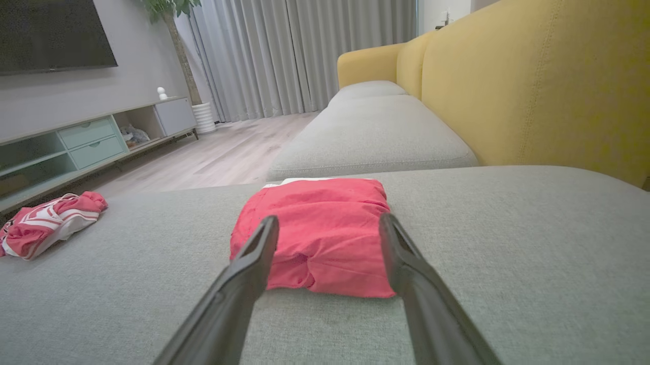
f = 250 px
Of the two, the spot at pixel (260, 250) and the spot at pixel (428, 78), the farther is the spot at pixel (428, 78).
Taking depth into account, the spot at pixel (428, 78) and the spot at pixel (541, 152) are 3.1 ft apart.
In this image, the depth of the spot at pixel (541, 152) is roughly 1.7 ft.
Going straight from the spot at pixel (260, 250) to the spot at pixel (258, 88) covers 13.3 ft.
